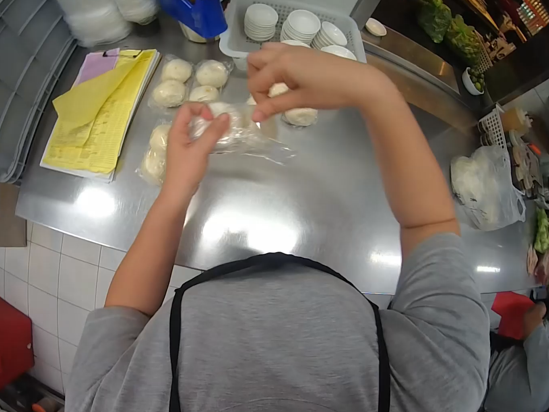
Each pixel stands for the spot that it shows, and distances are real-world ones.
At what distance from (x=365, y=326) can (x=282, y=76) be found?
0.750 ft

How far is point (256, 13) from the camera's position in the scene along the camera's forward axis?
1.443 feet

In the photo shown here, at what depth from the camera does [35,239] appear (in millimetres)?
1040

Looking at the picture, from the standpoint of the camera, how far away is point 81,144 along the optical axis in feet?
1.308

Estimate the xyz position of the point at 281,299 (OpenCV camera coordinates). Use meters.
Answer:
(0.008, 0.087, 0.222)

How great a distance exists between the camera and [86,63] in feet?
1.352

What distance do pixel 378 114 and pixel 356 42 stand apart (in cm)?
43.4

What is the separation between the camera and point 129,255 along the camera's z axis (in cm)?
27.5

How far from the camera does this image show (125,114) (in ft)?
1.371

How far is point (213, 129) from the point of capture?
268mm

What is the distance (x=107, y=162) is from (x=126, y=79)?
0.693 ft

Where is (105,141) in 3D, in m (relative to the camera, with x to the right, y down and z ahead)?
(-0.340, -0.134, 0.408)

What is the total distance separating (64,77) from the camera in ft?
1.389

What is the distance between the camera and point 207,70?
0.435 m

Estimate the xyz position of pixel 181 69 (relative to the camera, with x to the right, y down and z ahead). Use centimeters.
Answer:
(-18.3, -28.5, 42.9)
